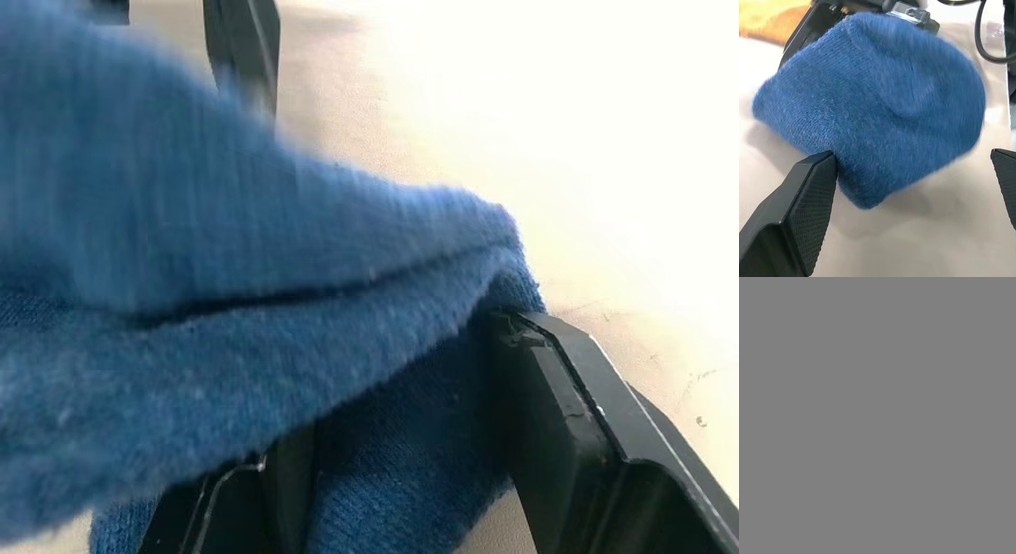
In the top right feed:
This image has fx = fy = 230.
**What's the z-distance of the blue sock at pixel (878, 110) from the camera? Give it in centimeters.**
10.1 cm

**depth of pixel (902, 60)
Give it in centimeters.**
9.7 cm

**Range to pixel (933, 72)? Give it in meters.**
0.094 m

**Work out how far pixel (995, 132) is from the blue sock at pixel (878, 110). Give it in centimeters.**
9.3 cm

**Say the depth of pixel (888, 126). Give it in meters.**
0.100 m

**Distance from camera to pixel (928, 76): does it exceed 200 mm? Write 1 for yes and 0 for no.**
0

